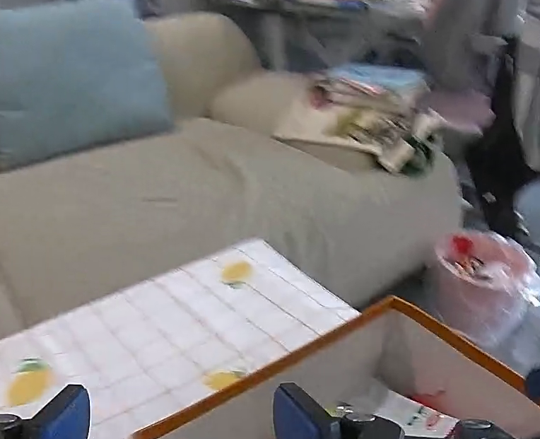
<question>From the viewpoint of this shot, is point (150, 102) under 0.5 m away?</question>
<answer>No.</answer>
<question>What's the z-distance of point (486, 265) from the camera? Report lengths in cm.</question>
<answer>115.4 cm.</answer>
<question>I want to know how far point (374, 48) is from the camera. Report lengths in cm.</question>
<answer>152.4 cm.</answer>
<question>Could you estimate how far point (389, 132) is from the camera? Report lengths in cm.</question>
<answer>116.8 cm.</answer>
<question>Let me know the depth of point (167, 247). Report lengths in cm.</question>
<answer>82.4 cm.</answer>
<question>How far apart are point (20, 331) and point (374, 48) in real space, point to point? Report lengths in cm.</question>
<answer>128.3 cm.</answer>
